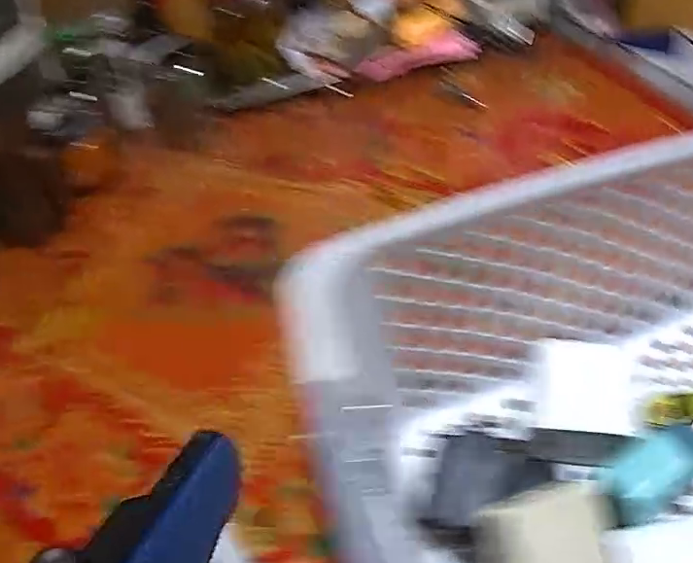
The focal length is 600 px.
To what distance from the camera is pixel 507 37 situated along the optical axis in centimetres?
66.1

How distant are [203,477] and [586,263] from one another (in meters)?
0.228

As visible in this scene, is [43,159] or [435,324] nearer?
[435,324]

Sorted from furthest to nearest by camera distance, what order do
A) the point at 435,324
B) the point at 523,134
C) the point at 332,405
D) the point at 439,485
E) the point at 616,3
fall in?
1. the point at 616,3
2. the point at 523,134
3. the point at 435,324
4. the point at 439,485
5. the point at 332,405

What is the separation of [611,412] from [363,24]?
0.578m

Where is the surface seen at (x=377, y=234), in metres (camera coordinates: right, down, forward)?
(0.013, -0.019, 0.246)

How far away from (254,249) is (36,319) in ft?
0.679

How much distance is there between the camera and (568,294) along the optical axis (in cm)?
28.4

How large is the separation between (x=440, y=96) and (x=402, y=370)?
15.74 inches

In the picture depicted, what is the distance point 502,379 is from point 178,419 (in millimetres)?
201

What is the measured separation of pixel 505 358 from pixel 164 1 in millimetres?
997

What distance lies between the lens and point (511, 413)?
29.6 cm

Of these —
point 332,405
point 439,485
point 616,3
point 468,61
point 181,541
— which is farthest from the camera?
point 616,3

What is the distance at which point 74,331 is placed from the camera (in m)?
0.448

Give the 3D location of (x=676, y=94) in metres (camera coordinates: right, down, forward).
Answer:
(0.334, -0.196, 0.527)

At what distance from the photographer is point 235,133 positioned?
62.5 centimetres

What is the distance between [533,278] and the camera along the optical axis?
274 mm

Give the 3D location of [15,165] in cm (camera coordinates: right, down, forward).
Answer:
(-32.6, -10.5, 50.7)

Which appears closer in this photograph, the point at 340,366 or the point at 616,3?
the point at 340,366

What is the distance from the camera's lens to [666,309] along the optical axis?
30.2 centimetres

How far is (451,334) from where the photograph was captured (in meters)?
0.282

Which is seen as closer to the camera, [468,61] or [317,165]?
[317,165]

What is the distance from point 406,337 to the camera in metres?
0.276
